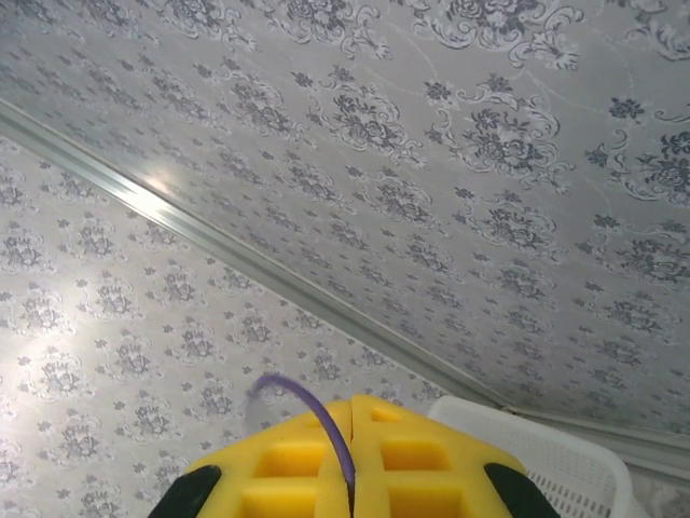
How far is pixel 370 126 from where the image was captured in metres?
0.27

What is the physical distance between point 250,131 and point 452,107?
0.18 metres

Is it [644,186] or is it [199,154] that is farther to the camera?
[199,154]

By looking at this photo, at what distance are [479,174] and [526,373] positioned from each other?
411 millimetres

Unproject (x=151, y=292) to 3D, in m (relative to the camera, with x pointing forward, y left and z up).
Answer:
(0.604, 0.281, -0.048)

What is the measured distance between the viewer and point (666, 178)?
20.6 cm

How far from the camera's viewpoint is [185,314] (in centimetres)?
61.5

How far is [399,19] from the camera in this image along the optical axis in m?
0.20

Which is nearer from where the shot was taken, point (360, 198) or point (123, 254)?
point (360, 198)

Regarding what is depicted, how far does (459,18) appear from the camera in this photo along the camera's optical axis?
18.3 centimetres

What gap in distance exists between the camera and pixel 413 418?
0.260 ft

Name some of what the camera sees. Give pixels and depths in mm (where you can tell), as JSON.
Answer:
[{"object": "purple strand", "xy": [307, 397]}, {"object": "walls", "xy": [431, 162], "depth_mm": 277}]

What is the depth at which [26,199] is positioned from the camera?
0.57 meters

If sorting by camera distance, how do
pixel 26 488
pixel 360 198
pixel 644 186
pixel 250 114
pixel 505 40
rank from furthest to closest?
pixel 26 488
pixel 360 198
pixel 250 114
pixel 644 186
pixel 505 40

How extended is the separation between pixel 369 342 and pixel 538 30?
578 millimetres

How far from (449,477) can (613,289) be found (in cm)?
30.9

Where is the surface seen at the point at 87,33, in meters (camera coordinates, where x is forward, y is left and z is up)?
(0.326, 0.202, 0.176)

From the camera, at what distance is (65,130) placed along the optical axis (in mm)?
550
